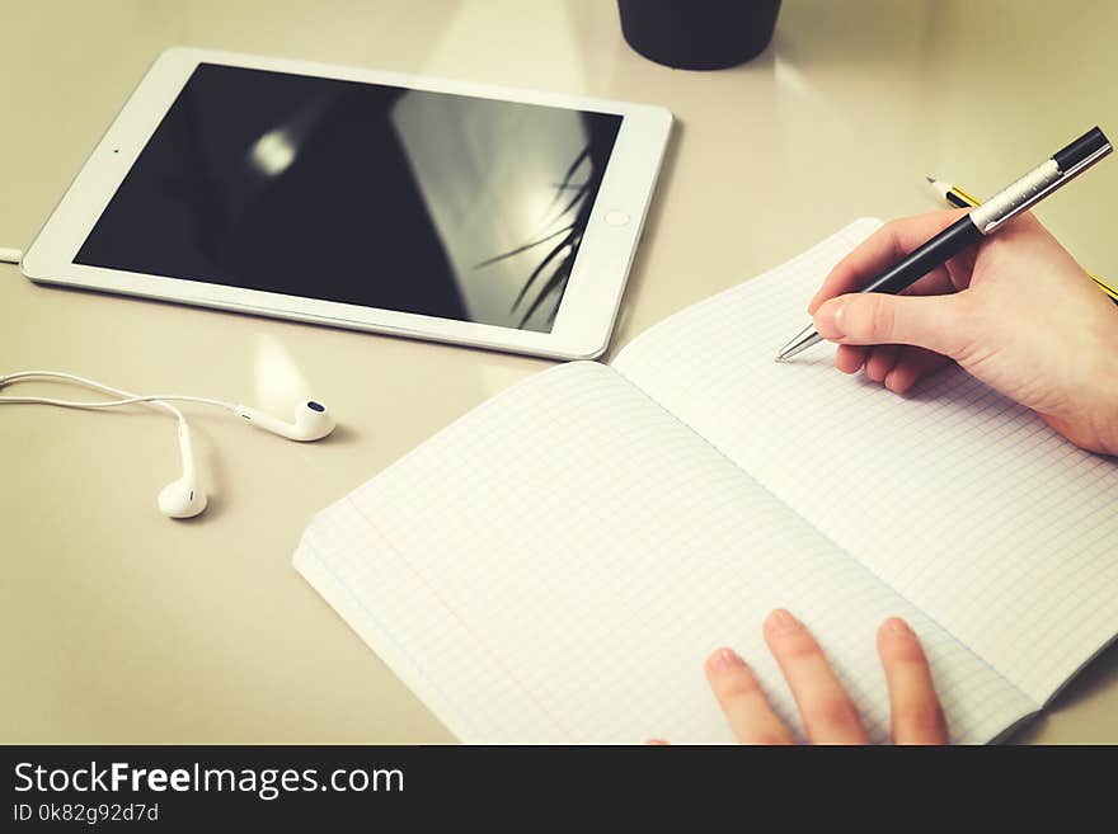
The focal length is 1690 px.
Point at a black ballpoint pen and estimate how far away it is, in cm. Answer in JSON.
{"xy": [977, 224], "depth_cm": 51.1}
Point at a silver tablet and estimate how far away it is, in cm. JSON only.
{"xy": [362, 201], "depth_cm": 57.8}
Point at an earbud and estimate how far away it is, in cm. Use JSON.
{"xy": [297, 429], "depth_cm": 52.1}
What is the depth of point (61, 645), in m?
0.479
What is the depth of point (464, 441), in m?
0.504
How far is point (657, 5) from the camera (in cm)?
63.9
